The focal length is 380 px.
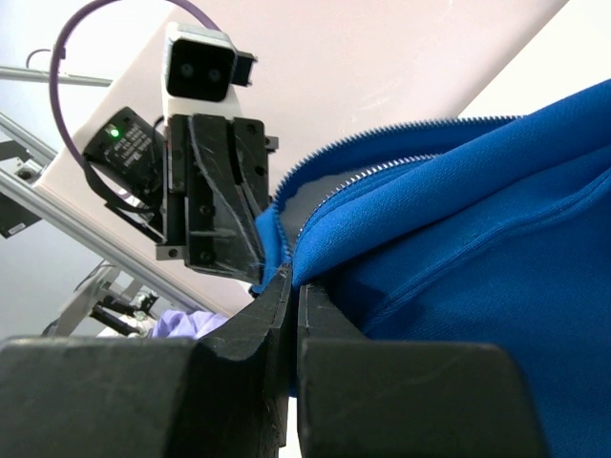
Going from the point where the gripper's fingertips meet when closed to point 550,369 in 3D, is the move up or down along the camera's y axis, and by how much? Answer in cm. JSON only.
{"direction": "down", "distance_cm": 2.9}

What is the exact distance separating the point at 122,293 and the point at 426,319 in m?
1.09

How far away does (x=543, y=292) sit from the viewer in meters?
0.12

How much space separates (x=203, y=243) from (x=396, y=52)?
0.66 m

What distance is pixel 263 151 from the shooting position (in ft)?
0.83

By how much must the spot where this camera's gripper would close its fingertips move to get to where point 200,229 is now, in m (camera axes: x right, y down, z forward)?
(-0.067, -0.017, 0.091)

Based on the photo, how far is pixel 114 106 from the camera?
2.162 feet

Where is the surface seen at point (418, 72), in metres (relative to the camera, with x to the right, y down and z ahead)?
(0.212, -0.310, 0.755)

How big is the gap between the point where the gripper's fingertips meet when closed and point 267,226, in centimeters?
4.4

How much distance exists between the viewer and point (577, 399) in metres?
0.12

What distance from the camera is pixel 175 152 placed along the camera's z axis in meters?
0.24

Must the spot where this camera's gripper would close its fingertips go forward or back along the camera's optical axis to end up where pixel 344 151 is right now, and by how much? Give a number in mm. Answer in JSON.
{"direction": "forward", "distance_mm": 32}

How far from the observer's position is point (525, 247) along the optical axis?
0.12m

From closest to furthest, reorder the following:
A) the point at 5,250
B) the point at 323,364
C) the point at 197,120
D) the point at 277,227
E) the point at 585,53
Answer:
the point at 323,364 < the point at 277,227 < the point at 197,120 < the point at 585,53 < the point at 5,250

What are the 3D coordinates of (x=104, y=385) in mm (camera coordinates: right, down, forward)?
(-17, 13, 31)

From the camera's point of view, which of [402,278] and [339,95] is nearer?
[402,278]

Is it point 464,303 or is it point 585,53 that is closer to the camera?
point 464,303

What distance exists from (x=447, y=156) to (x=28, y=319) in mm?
3285

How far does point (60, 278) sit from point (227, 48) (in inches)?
113.94

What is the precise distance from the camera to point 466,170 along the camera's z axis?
0.12m

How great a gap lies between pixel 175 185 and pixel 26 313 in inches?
122.07

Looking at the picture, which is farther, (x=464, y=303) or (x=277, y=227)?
(x=277, y=227)

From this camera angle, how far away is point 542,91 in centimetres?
58.6

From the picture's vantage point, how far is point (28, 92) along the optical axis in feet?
6.67

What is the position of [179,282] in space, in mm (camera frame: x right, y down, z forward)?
(-296, 124, 820)

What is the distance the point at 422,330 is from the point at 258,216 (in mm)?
117

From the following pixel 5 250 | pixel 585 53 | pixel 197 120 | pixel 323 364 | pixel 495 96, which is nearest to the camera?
pixel 323 364
